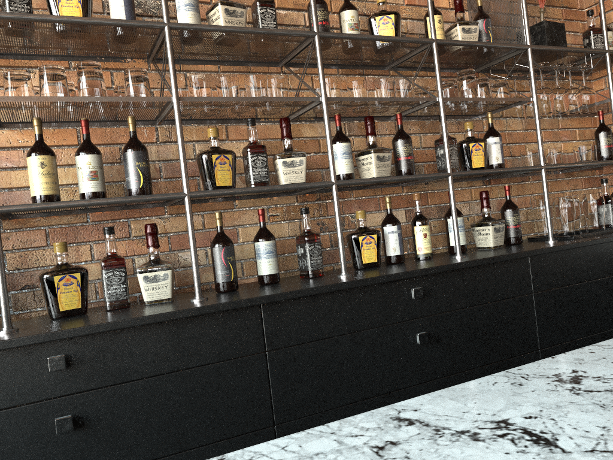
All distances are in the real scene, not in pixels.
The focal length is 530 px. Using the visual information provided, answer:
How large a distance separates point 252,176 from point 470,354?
1.11 m

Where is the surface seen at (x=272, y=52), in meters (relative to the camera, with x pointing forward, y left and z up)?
(2.18, 0.14, 0.73)

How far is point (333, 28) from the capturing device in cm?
247

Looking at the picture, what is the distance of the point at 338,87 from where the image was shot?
2.11 meters

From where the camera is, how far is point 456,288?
2.09m

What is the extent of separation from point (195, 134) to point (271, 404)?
110 cm

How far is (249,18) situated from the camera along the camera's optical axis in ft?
7.51

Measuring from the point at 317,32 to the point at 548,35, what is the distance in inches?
54.2

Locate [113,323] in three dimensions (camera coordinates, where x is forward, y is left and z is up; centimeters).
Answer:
(151, 55, -27)

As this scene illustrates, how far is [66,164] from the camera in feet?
6.40

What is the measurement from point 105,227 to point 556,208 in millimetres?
2091

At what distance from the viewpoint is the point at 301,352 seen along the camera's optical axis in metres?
1.79

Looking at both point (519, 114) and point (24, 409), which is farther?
point (519, 114)

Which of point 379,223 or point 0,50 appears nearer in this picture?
point 0,50

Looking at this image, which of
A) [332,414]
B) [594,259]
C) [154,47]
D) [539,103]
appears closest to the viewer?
[332,414]

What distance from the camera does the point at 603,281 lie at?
2461 mm

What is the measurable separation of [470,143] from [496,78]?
2.17 feet

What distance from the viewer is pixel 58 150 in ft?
6.37

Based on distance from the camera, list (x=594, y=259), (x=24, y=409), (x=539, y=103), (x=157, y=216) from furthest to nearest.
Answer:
(x=539, y=103)
(x=594, y=259)
(x=157, y=216)
(x=24, y=409)

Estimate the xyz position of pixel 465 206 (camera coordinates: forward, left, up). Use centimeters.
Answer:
(275, -82, 12)

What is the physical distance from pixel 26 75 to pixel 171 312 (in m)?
0.87

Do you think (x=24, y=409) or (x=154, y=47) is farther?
(x=154, y=47)

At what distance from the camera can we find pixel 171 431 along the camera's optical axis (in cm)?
160
